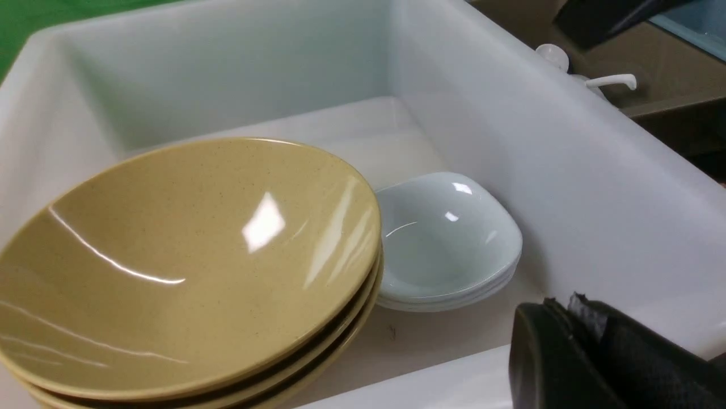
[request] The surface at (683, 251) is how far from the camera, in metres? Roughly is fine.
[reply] 0.26
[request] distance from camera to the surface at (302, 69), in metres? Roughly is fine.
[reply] 0.63
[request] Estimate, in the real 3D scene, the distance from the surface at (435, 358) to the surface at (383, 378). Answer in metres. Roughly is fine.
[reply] 0.04
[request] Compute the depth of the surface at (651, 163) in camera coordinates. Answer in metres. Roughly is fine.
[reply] 0.28
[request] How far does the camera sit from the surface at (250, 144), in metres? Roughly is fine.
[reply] 0.42
